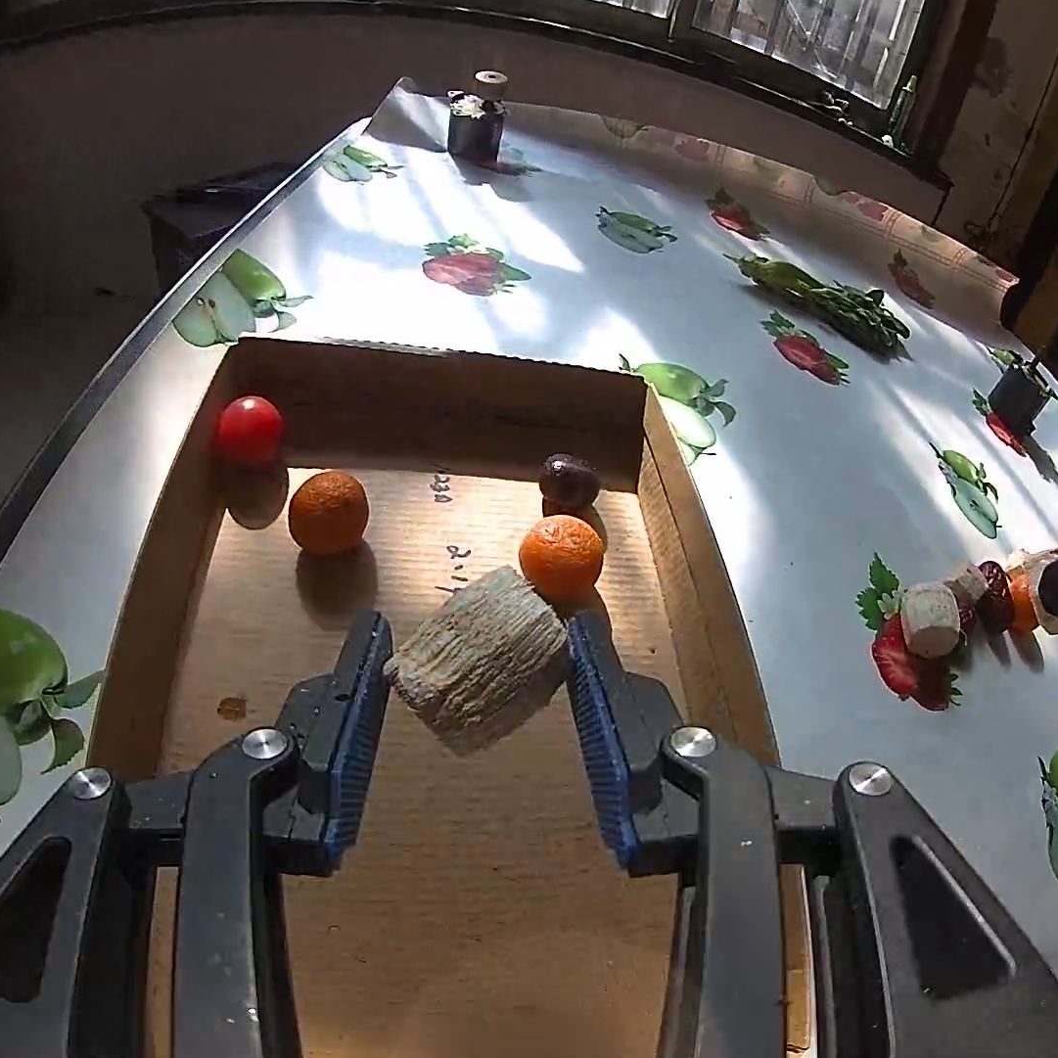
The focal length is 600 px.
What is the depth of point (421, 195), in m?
0.491
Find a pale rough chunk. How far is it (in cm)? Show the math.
Pixel: (483, 665)
Edges: (423, 720), (546, 604)
Size in pixels = √((546 - 423)² + (720 - 604)²) = 169 px
True size ≈ 3.2 cm
Depth = focal length × true size / size in pixels = 600 × 3.2 / 169 = 11.4 cm
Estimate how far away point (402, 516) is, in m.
0.251
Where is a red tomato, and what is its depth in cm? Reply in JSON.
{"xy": [250, 426], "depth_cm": 24.0}
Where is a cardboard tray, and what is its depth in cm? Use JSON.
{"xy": [479, 939], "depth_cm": 14.5}
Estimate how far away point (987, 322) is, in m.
0.599
